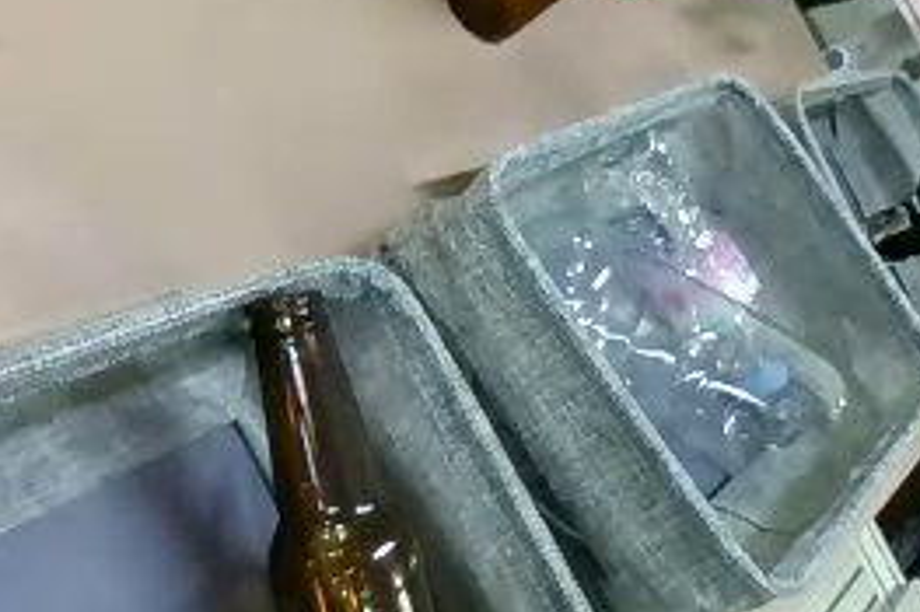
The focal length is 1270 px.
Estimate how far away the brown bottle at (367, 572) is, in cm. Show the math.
Physical size ≈ 4.8 cm
Endpoints: (277, 601), (417, 557)
Size in pixels = √((417 - 277)² + (601 - 557)²) = 147 px
Distance from the camera = focal length × physical size / size in pixels = 1270 × 4.8 / 147 = 41.5 cm
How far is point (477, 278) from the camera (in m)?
0.511
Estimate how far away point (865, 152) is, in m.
1.004
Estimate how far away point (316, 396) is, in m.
0.413
